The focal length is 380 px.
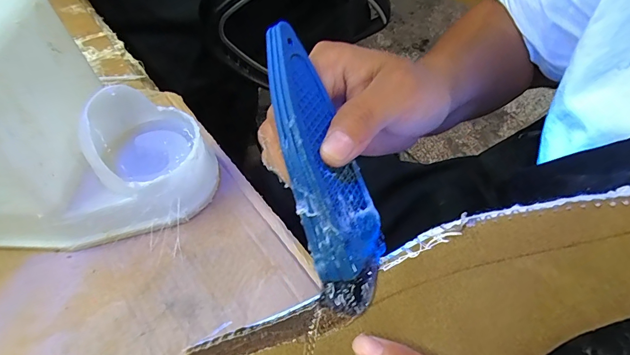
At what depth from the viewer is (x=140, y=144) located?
33.6cm

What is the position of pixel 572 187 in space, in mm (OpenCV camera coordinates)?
(162, 6, 240)

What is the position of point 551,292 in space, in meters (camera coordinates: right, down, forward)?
(0.088, 0.042, 0.141)

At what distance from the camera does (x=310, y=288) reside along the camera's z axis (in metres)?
0.298

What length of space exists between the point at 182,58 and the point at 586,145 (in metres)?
0.631

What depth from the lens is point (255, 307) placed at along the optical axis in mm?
293

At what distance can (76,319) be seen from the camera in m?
0.289

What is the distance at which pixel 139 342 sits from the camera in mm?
281

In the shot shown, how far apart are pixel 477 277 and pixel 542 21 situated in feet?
0.806

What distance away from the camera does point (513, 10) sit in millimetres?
322

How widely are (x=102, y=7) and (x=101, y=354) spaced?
0.541 m

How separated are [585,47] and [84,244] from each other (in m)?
0.388

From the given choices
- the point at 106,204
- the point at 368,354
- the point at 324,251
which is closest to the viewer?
the point at 368,354

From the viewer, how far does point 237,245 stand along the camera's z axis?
320mm

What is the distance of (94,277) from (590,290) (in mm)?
327

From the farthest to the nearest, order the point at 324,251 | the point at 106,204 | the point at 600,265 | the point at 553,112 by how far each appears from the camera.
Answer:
the point at 106,204
the point at 553,112
the point at 324,251
the point at 600,265

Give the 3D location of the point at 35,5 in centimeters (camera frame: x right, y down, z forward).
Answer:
(-18.9, -11.6, 25.8)

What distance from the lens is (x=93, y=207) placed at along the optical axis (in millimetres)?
294

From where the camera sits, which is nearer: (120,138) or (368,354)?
(368,354)

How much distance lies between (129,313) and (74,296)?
49mm

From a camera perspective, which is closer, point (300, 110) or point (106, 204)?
point (300, 110)

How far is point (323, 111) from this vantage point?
18.5 cm

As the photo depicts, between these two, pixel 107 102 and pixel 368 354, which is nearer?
pixel 368 354
